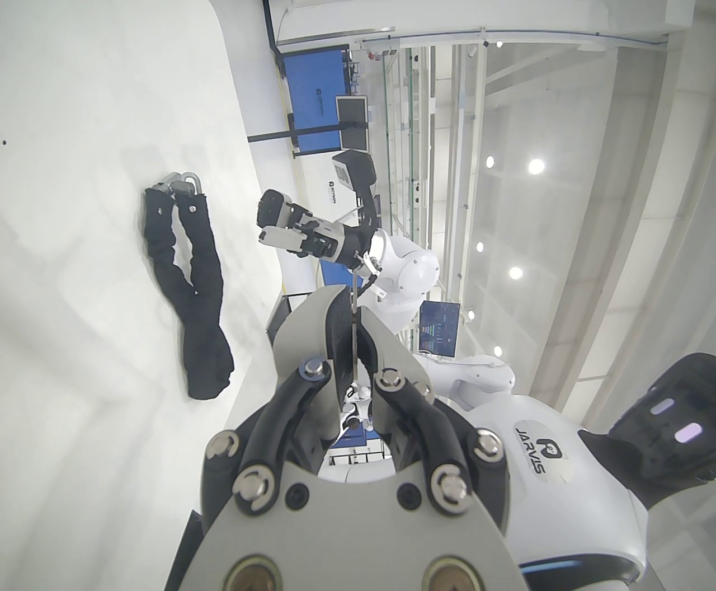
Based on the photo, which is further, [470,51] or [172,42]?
[470,51]

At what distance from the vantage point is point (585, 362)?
11.955ft

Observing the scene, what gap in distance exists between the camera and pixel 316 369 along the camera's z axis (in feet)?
0.291

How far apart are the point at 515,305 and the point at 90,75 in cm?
514.2

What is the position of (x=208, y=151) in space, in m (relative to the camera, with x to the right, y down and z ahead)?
(-0.230, -0.246, 0.414)

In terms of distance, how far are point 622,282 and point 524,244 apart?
1.356m

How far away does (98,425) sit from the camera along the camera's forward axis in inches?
7.67

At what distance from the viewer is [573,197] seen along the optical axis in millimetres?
3302

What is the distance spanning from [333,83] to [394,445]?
4875 mm

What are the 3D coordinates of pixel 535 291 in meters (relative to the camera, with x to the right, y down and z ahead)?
(2.797, -0.223, 4.041)

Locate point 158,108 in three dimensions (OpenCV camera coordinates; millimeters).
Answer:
(-232, -234, 298)

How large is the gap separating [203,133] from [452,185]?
16.496 feet

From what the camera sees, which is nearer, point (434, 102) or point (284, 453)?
point (284, 453)

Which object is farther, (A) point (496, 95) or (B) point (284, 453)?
(A) point (496, 95)

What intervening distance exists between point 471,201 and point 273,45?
3.647 metres

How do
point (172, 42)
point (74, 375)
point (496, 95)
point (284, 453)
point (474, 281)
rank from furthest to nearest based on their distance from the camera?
point (474, 281), point (496, 95), point (172, 42), point (74, 375), point (284, 453)

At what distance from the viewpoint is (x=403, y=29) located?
3.113 m

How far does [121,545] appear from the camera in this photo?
19.2cm

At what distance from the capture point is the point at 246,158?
1.871 ft

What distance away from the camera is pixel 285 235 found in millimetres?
335

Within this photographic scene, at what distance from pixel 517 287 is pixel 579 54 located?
310.3 cm

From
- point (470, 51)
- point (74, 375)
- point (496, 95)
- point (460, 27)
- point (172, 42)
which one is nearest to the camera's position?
point (74, 375)

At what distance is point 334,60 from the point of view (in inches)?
141.09
